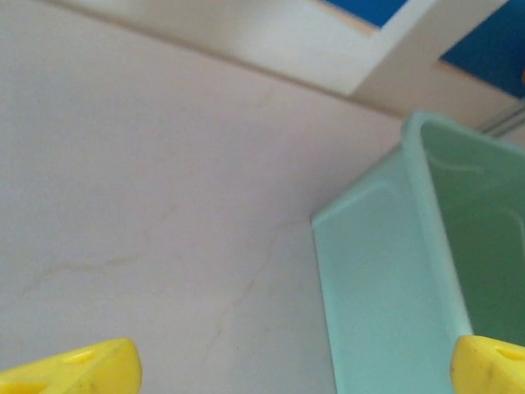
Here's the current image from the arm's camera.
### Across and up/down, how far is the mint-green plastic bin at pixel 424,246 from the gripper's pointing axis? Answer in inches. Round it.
Move the gripper 4in right and 3in down.

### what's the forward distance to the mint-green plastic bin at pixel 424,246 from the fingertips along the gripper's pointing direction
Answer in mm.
It's 199mm.

